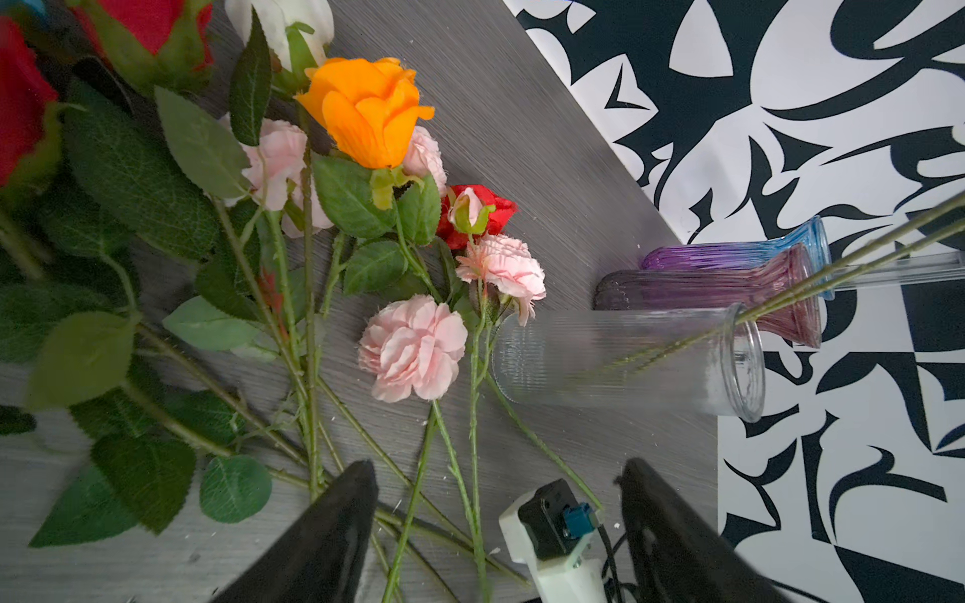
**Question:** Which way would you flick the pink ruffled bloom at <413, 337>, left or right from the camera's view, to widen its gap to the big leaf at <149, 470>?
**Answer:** Right

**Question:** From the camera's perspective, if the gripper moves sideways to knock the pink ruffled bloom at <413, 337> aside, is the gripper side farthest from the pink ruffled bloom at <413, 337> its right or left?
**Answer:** Right

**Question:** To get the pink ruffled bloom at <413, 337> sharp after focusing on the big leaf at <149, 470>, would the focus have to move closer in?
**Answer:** No

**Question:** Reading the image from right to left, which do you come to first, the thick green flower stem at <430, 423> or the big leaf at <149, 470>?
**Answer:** The thick green flower stem

